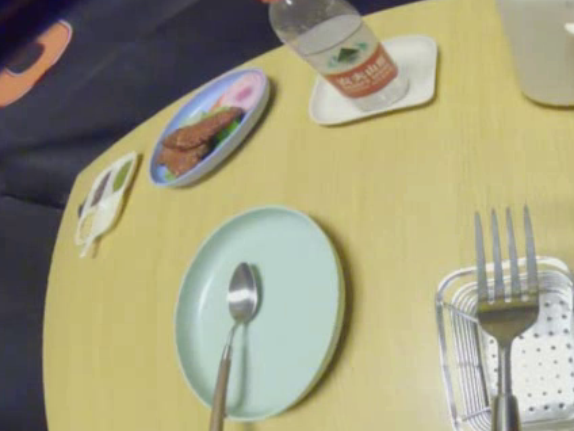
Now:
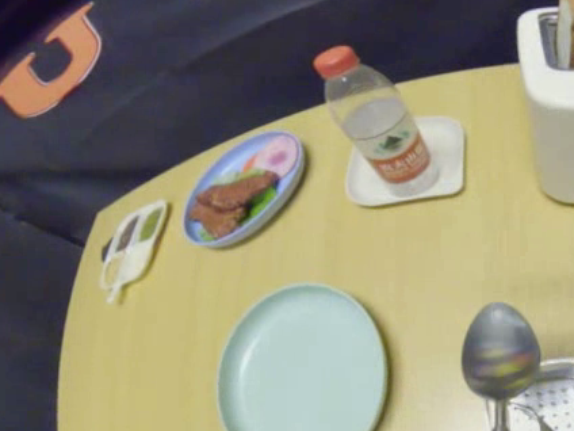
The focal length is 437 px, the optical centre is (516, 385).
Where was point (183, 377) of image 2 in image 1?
[149, 323]
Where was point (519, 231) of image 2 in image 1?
[496, 136]
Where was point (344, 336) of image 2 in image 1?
[300, 258]
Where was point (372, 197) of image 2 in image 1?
[336, 115]
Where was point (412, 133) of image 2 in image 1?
[371, 45]
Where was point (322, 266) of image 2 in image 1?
[283, 190]
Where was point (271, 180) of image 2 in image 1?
[235, 115]
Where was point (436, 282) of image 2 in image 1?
[402, 195]
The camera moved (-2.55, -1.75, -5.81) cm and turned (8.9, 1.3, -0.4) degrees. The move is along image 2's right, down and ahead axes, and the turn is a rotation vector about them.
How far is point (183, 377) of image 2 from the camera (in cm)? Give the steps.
Match in image 1: (149, 323)
Lens distortion: too large to triangulate
Depth by eye ≈ 42.9 cm
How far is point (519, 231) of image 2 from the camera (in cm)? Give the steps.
Match in image 1: (496, 136)
Lens distortion: too large to triangulate
Depth by eye ≈ 40.2 cm
